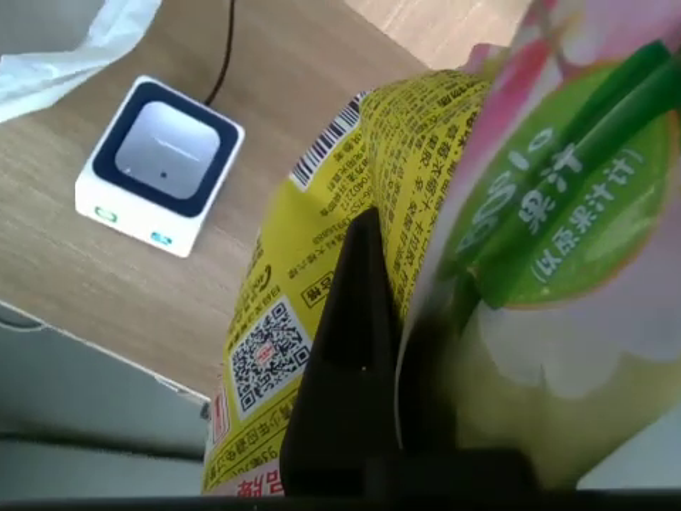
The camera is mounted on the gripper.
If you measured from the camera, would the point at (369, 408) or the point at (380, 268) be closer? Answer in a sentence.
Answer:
The point at (369, 408) is nearer the lens.
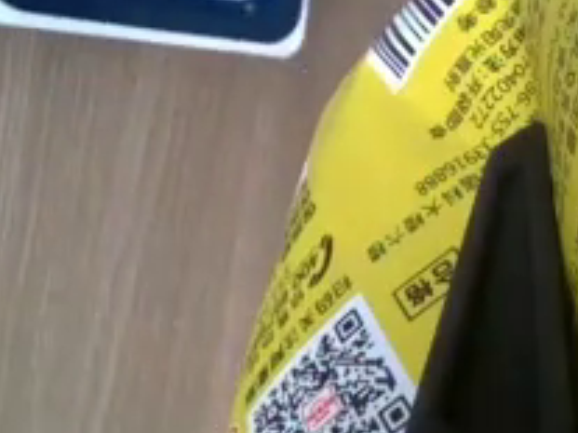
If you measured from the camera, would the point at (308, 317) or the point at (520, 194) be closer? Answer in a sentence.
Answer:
The point at (520, 194) is nearer the lens.
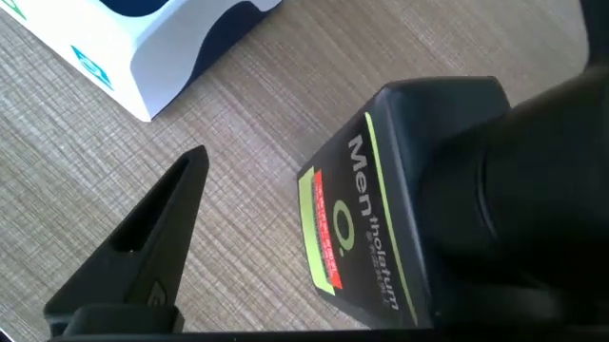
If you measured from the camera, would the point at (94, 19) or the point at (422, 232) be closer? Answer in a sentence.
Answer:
The point at (422, 232) is nearer the lens.
